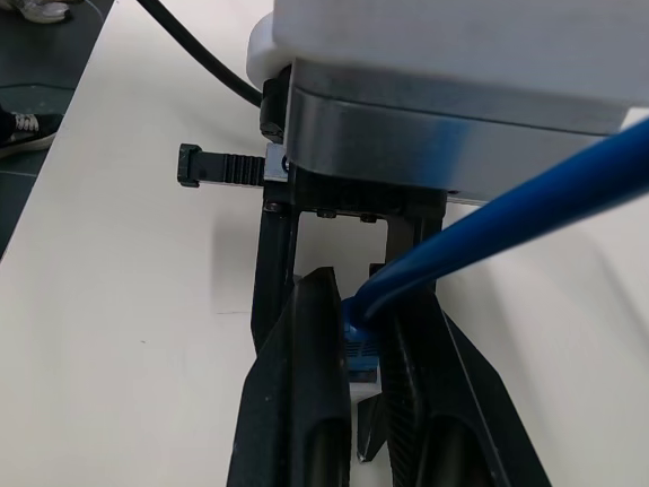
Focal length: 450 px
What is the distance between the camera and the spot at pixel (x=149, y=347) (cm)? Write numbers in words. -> Fourteen centimetres.
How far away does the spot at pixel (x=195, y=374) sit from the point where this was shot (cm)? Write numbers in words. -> Fourteen centimetres.
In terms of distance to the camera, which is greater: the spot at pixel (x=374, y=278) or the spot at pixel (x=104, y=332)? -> The spot at pixel (x=104, y=332).
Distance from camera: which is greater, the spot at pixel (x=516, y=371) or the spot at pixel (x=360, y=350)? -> The spot at pixel (x=516, y=371).
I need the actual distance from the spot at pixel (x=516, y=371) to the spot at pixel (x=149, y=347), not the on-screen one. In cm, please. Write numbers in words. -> Twelve centimetres.
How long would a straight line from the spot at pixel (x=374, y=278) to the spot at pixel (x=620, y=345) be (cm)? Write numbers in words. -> Fourteen centimetres.
